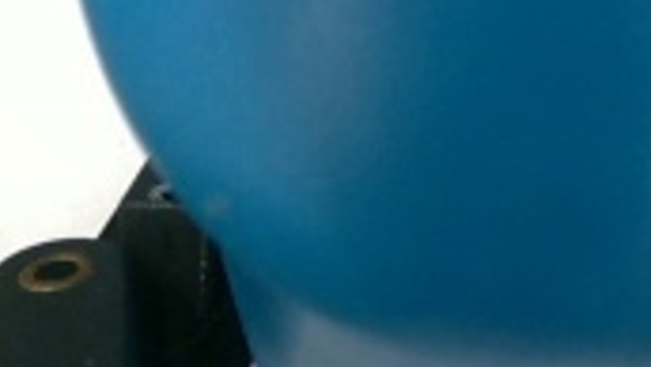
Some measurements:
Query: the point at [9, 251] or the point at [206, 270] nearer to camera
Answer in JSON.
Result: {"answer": "point at [206, 270]"}
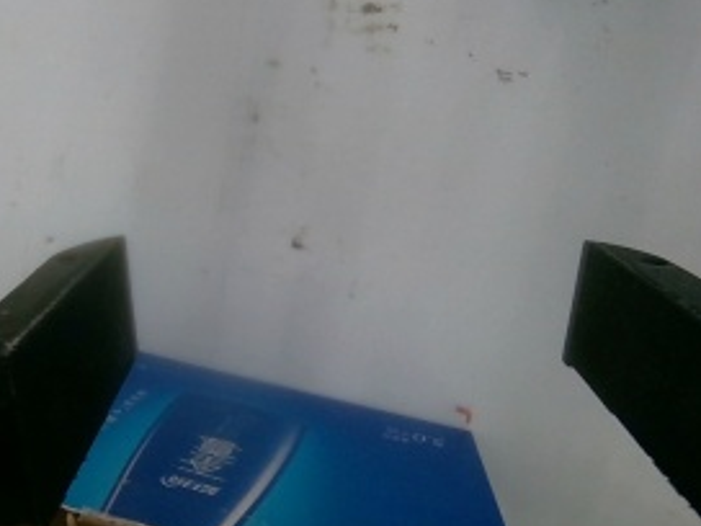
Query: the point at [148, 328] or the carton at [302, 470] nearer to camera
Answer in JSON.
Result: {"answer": "carton at [302, 470]"}
